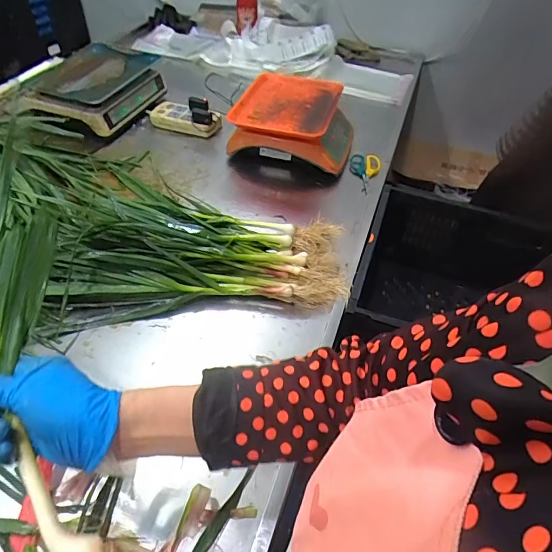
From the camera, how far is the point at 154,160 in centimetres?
103.2

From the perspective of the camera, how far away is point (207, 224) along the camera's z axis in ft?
2.623

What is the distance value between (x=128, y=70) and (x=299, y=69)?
1.760 ft

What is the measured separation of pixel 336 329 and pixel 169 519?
18.15 inches

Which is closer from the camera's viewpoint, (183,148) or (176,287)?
(176,287)

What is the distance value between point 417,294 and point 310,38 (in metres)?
0.879

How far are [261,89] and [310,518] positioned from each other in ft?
3.251

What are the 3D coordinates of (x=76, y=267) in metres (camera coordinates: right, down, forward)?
(-0.334, -0.015, 0.707)

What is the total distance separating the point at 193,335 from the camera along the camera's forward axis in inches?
28.00

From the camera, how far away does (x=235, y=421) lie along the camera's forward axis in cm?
34.6

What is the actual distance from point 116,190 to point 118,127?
0.241 m

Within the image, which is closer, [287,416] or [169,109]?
[287,416]

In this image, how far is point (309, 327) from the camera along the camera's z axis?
0.723 meters

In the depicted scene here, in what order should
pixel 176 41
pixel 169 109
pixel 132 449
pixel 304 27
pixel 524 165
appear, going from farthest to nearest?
1. pixel 176 41
2. pixel 304 27
3. pixel 169 109
4. pixel 524 165
5. pixel 132 449

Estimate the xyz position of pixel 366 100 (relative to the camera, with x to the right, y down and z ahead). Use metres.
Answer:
(0.281, -0.547, 1.313)

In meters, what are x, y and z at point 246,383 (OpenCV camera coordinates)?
(-0.026, 0.092, 0.361)

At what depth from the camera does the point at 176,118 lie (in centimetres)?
113.2

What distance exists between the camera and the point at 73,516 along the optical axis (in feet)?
1.693

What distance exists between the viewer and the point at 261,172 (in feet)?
3.481

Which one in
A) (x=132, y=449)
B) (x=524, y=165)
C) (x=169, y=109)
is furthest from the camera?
(x=169, y=109)

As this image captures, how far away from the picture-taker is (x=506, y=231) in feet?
3.048

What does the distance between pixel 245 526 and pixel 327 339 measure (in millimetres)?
300

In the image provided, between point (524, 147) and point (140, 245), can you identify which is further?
point (524, 147)
